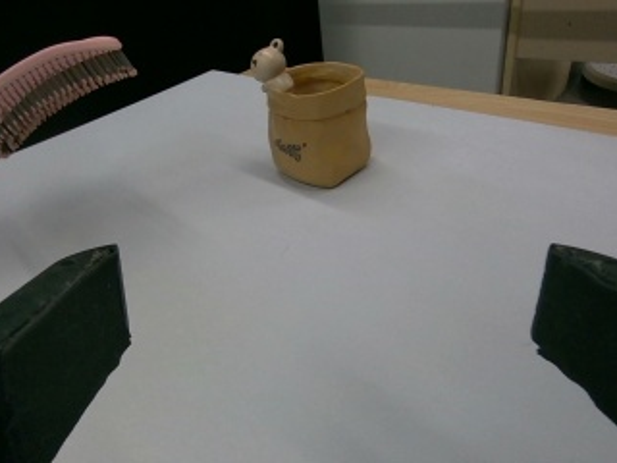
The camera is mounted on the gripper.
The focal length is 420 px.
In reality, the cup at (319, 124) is 7.5 cm wide.
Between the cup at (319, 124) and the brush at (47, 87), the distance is 18.6 cm.
